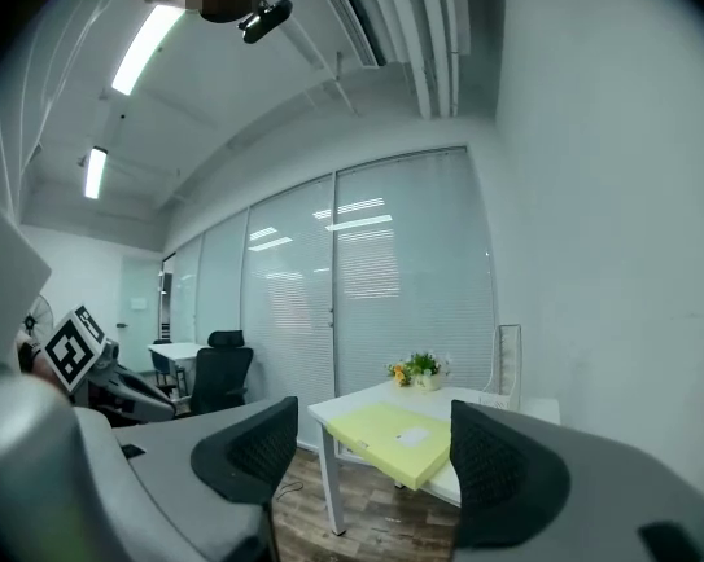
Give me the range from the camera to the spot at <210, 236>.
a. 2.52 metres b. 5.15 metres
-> a
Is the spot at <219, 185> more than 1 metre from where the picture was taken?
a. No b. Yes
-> b
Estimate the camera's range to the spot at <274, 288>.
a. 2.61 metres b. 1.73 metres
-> b
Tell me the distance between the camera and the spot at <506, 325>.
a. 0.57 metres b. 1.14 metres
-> a
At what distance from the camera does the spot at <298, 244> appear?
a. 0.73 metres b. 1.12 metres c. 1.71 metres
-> c
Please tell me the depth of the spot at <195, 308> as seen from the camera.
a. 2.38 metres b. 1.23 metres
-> a
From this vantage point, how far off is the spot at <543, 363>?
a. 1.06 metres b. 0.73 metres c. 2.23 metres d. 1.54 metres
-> b
